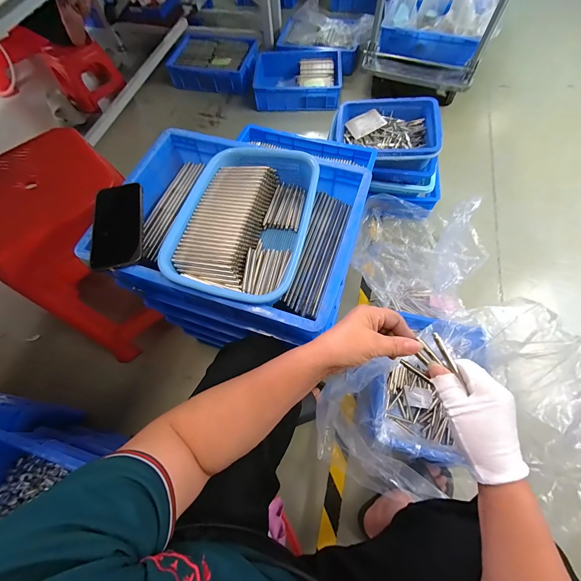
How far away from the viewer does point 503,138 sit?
119.8 cm

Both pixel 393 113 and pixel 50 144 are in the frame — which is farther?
pixel 393 113

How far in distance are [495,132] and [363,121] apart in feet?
2.391

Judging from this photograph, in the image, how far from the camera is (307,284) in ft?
1.520

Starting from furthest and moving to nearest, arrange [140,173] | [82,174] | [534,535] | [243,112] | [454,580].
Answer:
[243,112]
[82,174]
[140,173]
[454,580]
[534,535]

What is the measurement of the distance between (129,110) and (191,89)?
1.091ft

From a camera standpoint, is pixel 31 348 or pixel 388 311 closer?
pixel 388 311

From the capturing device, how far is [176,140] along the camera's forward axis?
0.551 meters

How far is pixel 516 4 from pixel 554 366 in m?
1.994

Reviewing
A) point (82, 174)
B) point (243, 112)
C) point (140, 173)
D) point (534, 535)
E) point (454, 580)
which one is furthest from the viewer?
point (243, 112)

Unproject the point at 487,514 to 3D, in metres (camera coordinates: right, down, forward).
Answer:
(0.196, 0.223, 0.279)

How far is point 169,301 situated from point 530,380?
803 millimetres

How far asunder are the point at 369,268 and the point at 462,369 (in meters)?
0.614

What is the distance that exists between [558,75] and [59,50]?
7.740ft

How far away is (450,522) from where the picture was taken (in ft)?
1.259

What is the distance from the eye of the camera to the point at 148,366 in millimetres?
872

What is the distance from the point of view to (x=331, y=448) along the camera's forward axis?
71.8 cm

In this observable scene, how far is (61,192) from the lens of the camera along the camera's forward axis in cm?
54.8

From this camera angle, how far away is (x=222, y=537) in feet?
1.233

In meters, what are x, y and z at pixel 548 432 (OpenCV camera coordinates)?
(0.486, 0.268, 0.529)

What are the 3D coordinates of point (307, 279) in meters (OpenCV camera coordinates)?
(0.029, -0.019, 0.470)

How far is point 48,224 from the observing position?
20.15 inches

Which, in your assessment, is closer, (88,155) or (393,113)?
(88,155)
